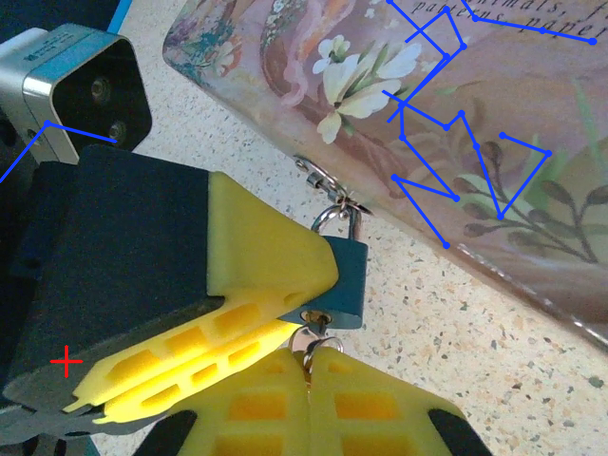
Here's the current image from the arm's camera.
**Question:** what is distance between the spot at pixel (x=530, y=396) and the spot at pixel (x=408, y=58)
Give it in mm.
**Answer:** Approx. 119 millimeters.

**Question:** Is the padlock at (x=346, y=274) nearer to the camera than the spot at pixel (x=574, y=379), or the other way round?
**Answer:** The padlock at (x=346, y=274).

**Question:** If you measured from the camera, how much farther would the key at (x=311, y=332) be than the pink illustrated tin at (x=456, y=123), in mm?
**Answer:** Approx. 22 millimeters.

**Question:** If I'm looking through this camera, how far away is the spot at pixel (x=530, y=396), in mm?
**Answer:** Approx. 128 millimeters.

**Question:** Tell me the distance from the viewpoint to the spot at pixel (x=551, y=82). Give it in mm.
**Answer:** Approx. 71 millimeters.

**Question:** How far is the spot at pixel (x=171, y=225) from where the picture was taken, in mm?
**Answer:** Approx. 81 millimeters.

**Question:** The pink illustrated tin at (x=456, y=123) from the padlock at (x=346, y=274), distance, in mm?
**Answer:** Approx. 45 millimeters.

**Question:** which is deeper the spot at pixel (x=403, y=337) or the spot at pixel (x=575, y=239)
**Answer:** The spot at pixel (x=403, y=337).

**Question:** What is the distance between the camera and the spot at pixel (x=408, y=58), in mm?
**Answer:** Approx. 92 millimeters.

